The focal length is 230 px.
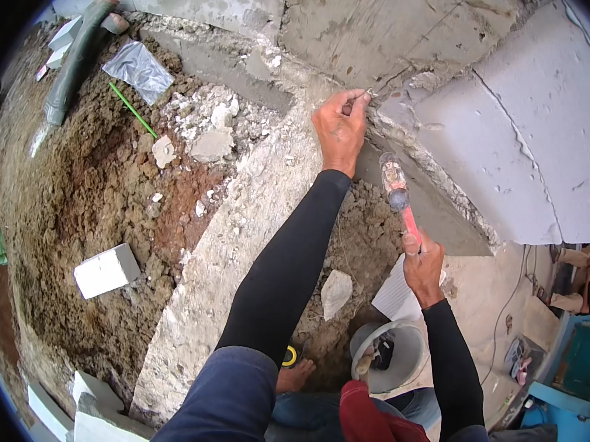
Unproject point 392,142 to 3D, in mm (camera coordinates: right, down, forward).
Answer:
(185, -154, 391)

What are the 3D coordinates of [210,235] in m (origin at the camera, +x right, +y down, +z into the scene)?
(-0.140, 0.023, 0.356)

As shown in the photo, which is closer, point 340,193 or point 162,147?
point 340,193

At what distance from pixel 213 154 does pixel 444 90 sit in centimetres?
47.1

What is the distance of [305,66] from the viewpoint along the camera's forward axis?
344 millimetres

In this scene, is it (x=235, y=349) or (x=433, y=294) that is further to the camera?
(x=433, y=294)

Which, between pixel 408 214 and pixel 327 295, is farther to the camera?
pixel 327 295

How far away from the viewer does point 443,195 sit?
426 millimetres

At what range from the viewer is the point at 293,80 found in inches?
14.64

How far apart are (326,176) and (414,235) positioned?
0.161 metres

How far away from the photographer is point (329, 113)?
308 mm

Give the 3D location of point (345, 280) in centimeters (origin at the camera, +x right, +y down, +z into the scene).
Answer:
(12.1, 14.1, 51.9)

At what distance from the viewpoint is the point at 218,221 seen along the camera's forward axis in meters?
0.358

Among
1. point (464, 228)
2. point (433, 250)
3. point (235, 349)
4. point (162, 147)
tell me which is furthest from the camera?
point (162, 147)

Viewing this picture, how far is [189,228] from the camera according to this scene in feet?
1.658

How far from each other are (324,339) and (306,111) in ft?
1.915

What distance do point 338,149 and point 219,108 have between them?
32.9 centimetres

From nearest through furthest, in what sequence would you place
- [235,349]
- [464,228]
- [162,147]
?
[235,349], [464,228], [162,147]

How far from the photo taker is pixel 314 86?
371 millimetres

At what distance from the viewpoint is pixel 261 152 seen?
36.5 cm

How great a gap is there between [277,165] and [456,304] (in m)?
1.040

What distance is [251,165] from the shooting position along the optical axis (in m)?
0.365

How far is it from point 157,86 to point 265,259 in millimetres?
527
